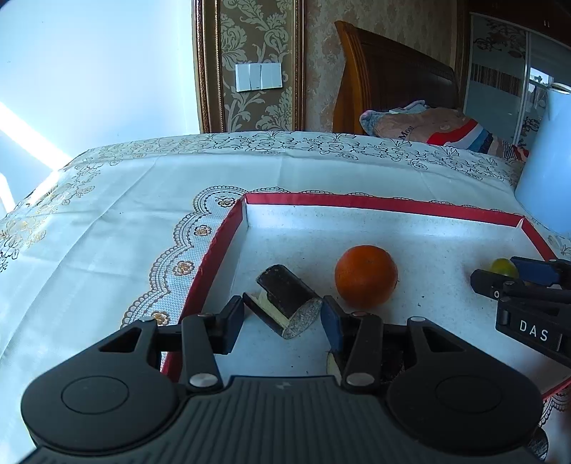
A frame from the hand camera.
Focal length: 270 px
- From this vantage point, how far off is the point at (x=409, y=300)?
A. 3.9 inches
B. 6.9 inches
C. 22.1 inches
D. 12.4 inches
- B.
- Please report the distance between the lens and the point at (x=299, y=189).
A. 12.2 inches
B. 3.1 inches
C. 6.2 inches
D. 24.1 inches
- A.
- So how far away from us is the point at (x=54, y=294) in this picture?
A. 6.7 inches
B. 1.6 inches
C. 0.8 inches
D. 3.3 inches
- A.
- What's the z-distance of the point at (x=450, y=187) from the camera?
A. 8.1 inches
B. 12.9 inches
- B.
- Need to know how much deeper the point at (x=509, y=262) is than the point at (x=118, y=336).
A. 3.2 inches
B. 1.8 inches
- A.
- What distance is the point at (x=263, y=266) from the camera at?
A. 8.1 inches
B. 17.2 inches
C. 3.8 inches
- A.
